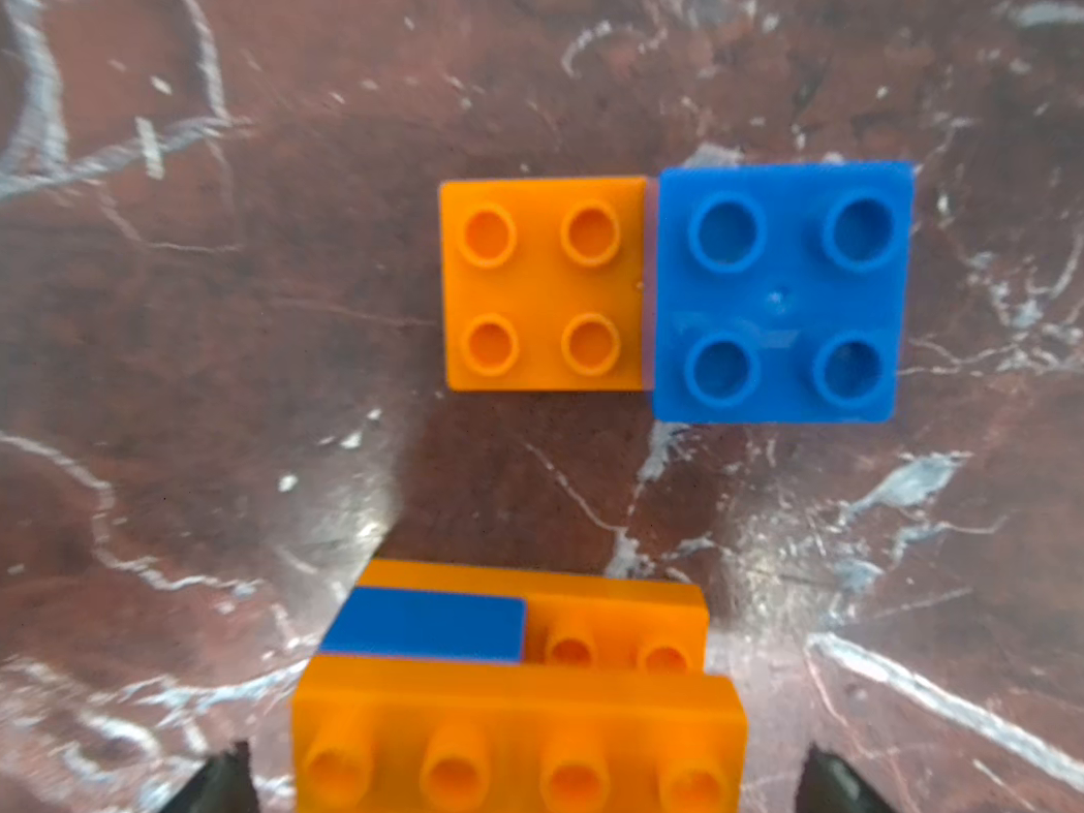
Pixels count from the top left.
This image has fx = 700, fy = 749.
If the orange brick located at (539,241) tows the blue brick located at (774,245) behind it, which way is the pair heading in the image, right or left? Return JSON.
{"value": "left"}
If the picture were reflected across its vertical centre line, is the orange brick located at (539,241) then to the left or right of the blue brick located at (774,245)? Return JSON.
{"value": "right"}
